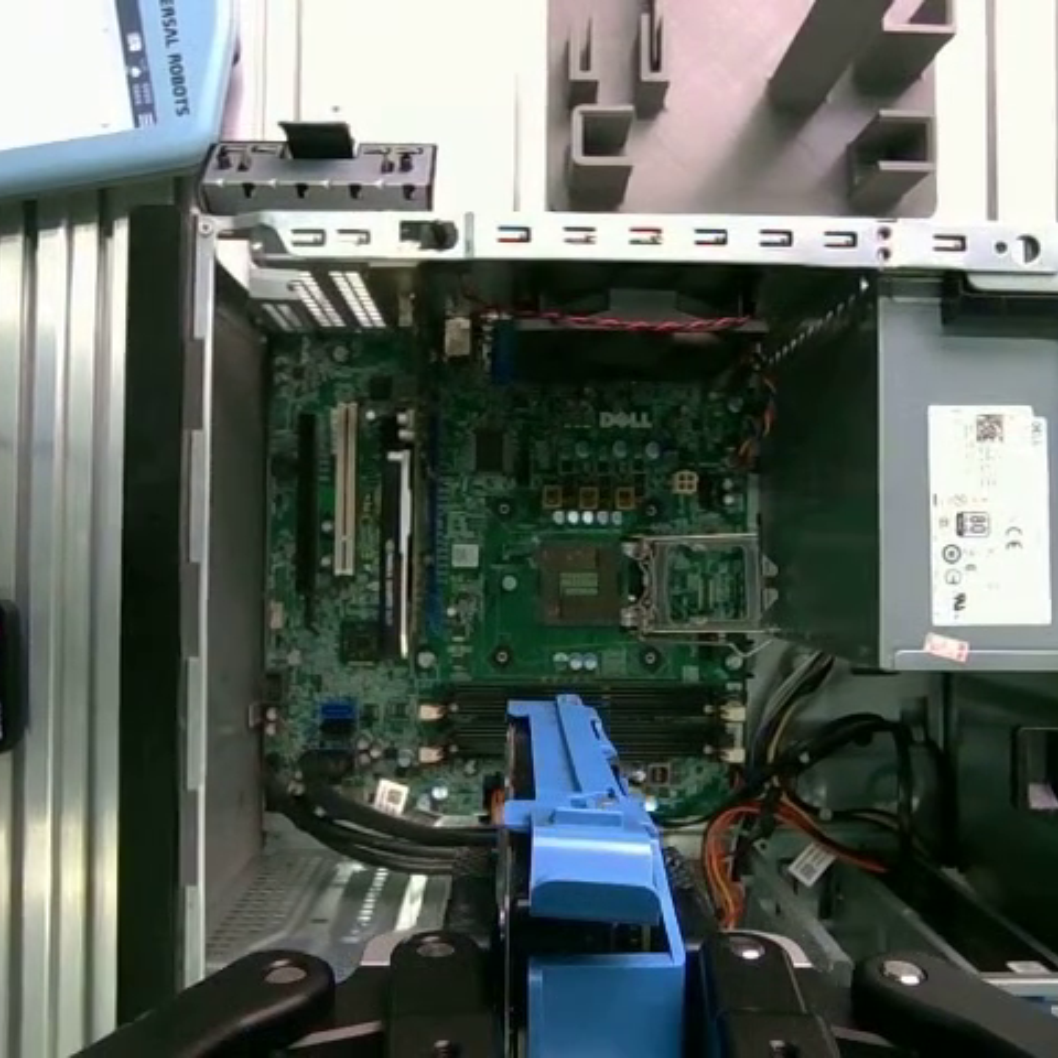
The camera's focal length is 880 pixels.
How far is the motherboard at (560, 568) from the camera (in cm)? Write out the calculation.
Actual size ≈ 24.6 cm
Endpoints: (267, 564), (761, 572)
Size in pixels = sqrt((761 - 267)^2 + (572 - 564)^2) = 494 px
Distance = focal length * actual size / size in pixels = 880 * 24.6 / 494 = 43.8 cm
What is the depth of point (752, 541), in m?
0.433
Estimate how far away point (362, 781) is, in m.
0.436
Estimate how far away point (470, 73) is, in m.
0.463
